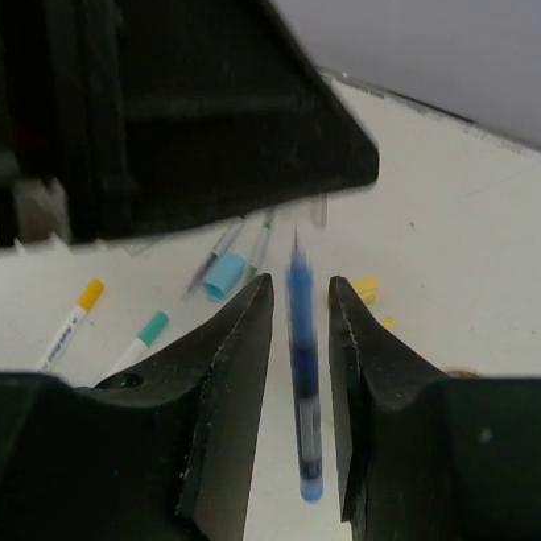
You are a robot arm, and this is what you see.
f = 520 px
Q1. From the fingertips, how far forward (along the gripper axis) is the thin green-marked pen at pixel (260, 250)?
A1. 8.6 in

Q2. Need the left-right offset of the thin green-marked pen at pixel (260, 250) wrt the fingertips.
A2. 2.1 in left

Q3. From fingertips to the yellow-capped pen at pixel (93, 290), what's the distance?
A3. 14.8 in

